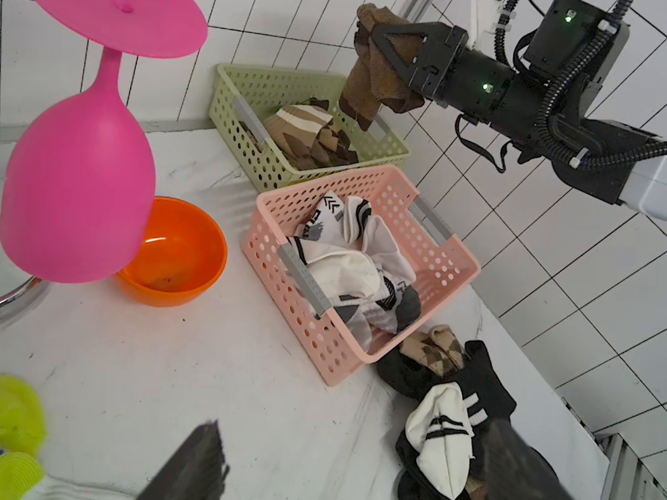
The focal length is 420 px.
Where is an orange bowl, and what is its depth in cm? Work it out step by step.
Location: (179, 262)
Opposite edges: (153, 305), (201, 209)
Size in the image = sqrt((201 - 153)^2 + (305 - 209)^2) = 107 px
Actual size ≈ 10.6 cm
Distance = focal length * actual size / size in the image = 420 * 10.6 / 107 = 41.6 cm
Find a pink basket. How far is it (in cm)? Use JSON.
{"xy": [444, 265], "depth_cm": 63.4}
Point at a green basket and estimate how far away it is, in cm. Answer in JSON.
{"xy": [233, 110], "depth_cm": 59.4}
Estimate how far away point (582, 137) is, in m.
0.348
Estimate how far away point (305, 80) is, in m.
0.738
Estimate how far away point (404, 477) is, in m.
0.425
